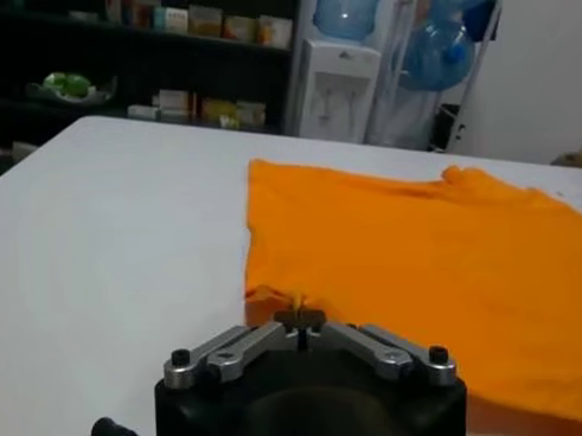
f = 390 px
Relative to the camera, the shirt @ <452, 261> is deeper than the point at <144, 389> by 193 mm.
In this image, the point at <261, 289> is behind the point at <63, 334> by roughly 66 mm.
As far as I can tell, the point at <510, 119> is 2137 mm from the camera.
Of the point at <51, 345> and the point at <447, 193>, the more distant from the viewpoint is the point at <447, 193>.
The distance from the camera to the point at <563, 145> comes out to 2233 mm.
